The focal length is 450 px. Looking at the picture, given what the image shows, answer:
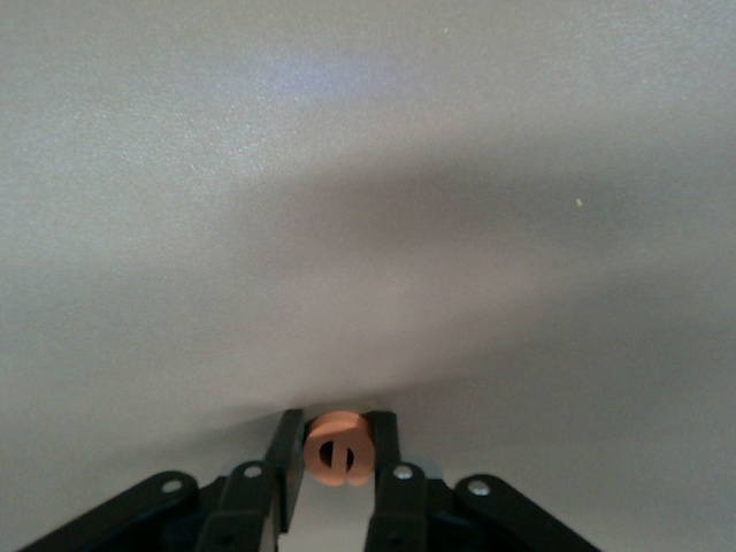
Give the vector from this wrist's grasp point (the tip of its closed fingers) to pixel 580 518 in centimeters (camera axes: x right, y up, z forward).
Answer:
(8.9, -3.0, 0.0)

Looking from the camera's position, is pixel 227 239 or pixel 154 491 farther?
pixel 227 239

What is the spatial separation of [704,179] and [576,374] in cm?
7.2

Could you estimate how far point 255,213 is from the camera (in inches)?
5.43

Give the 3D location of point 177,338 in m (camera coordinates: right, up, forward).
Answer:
(-0.064, -0.020, 0.148)

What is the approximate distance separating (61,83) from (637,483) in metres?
0.232

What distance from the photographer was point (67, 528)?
96mm

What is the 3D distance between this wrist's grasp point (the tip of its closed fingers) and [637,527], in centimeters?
11.6

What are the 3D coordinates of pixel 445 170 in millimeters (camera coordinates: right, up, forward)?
(23, 32, 135)

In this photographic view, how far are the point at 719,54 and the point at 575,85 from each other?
0.135ft

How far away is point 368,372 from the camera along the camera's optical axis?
0.150 metres

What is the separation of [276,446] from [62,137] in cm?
11.3

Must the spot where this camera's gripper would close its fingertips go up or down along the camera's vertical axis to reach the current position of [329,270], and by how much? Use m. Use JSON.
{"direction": "up", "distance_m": 0.062}

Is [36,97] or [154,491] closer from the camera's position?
[154,491]

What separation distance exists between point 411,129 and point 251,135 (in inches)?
1.88

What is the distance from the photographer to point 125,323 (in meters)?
0.147

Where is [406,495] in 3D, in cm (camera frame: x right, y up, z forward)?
(0.9, -5.3, 10.8)

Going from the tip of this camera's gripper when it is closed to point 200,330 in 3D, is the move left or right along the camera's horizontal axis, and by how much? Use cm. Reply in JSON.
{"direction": "left", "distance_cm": 4.6}

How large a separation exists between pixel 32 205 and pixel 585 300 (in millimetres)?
178

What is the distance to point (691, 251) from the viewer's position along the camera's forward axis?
0.141 m

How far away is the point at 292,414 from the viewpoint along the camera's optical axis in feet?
0.500

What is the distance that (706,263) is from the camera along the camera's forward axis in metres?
0.142

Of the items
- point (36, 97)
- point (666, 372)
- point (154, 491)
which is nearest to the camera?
point (154, 491)

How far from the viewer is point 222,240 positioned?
14.0 cm

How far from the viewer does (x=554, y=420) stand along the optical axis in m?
0.155

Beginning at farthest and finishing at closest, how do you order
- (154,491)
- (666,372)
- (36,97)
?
(666,372), (36,97), (154,491)
